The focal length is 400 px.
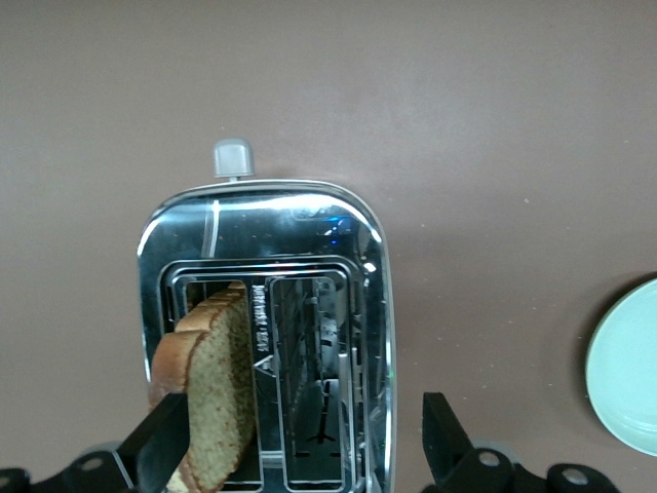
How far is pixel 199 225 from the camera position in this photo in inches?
8.88

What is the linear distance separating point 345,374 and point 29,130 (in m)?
0.412

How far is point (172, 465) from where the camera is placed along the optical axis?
136mm

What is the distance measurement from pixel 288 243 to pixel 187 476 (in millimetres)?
131

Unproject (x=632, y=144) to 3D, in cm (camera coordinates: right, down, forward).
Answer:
(29.3, -10.4, 38.3)

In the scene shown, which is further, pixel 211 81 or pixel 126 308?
pixel 126 308

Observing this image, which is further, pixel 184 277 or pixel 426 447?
pixel 184 277

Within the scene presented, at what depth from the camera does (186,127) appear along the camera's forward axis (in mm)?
399

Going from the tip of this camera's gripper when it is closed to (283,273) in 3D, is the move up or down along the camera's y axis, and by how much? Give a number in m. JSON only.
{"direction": "up", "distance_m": 0.049}

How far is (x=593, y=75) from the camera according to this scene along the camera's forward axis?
14.78 inches

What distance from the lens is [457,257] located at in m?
0.407

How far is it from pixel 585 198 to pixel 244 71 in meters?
0.360

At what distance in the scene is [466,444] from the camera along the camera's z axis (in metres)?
0.115

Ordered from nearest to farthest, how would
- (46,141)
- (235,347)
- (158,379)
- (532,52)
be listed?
(158,379) → (235,347) → (532,52) → (46,141)

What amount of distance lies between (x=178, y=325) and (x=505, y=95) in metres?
0.356

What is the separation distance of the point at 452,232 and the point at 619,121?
0.190m

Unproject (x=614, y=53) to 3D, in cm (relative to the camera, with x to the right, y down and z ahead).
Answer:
(26.6, -18.6, 37.2)

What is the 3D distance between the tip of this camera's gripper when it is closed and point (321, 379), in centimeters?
10.3

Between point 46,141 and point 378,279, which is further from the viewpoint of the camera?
point 46,141

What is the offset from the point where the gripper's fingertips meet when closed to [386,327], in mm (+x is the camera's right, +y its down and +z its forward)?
(43, -17, 71)

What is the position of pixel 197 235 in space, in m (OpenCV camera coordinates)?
(-0.076, -0.009, 0.226)

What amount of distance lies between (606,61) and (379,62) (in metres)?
0.214

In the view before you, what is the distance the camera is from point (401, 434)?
1.436 ft

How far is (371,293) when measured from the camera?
23.0 cm

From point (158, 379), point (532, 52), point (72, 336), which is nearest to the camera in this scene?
point (158, 379)

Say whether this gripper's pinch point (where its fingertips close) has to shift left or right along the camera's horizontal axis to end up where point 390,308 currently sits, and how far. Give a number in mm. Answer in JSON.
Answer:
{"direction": "right", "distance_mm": 46}

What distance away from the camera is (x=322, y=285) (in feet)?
0.795
